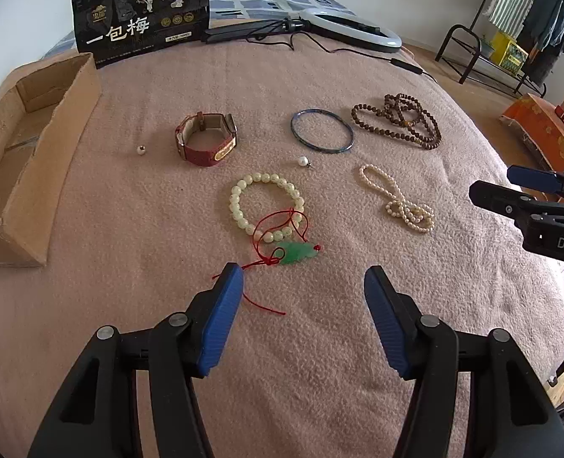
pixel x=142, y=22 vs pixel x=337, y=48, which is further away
pixel x=337, y=48

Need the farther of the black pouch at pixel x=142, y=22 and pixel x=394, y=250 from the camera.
black pouch at pixel x=142, y=22

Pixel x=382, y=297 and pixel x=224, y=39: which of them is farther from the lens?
pixel x=224, y=39

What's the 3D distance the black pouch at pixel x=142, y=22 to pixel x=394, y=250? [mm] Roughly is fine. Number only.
478

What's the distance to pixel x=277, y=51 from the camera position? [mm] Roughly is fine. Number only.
350

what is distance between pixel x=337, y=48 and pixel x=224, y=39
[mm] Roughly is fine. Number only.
209

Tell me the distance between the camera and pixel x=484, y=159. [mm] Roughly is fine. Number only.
290

